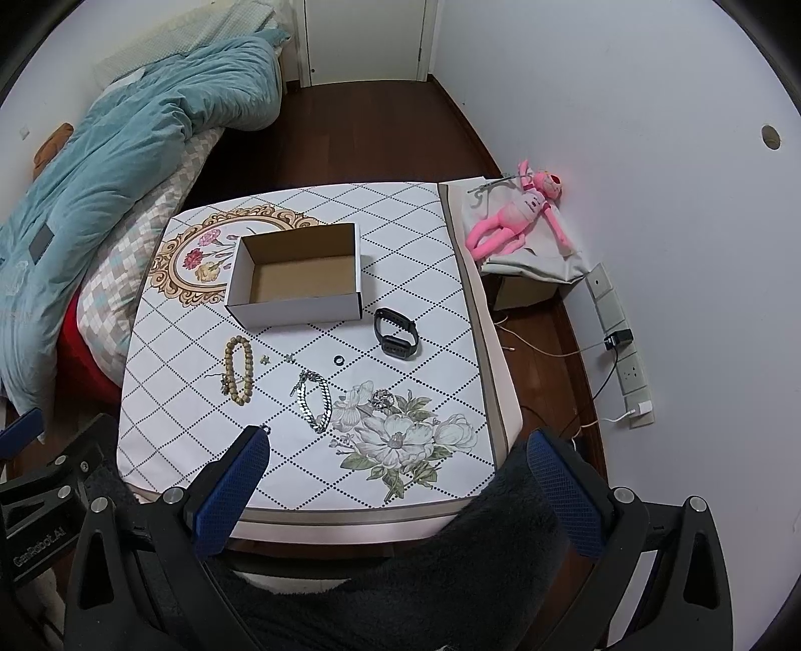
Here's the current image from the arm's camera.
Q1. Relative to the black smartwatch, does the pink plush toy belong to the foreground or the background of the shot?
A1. the background

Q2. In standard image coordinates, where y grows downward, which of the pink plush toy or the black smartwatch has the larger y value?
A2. the black smartwatch

